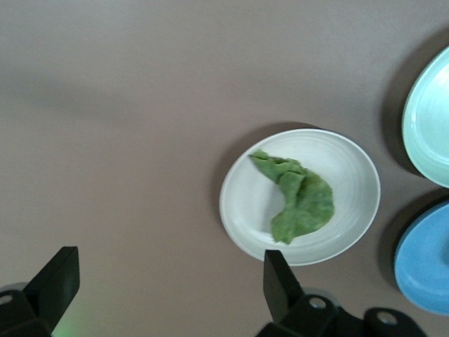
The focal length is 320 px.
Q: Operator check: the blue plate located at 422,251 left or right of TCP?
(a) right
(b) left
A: (a) right
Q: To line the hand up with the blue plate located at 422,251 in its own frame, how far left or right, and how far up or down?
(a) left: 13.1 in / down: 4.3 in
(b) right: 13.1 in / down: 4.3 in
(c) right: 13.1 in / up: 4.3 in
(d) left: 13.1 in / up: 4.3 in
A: (b) right: 13.1 in / down: 4.3 in
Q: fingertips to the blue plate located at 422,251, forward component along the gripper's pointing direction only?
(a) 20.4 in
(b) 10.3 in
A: (b) 10.3 in
